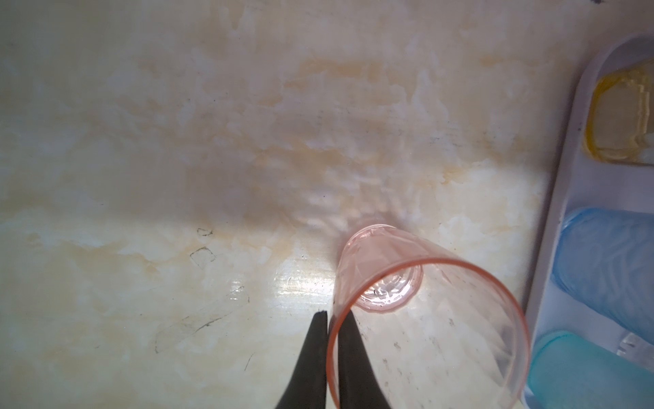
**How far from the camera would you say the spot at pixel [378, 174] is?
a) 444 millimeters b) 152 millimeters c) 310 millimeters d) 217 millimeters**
b

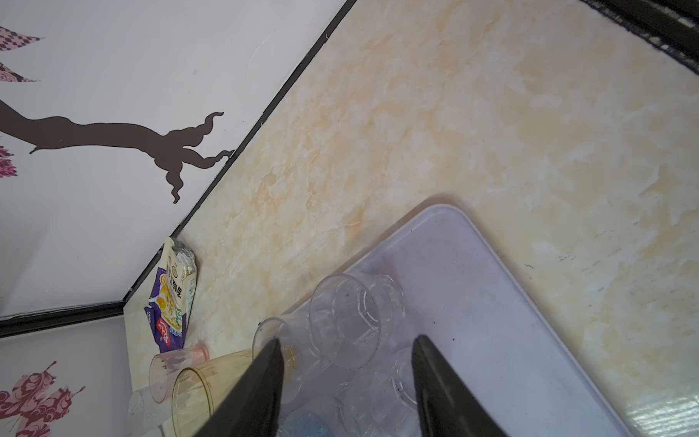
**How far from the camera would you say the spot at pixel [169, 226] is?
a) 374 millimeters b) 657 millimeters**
b

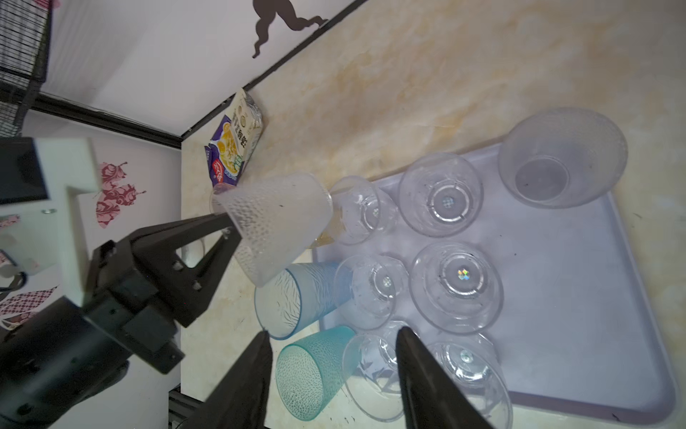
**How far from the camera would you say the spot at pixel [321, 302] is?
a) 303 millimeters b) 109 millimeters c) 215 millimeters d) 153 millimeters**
a

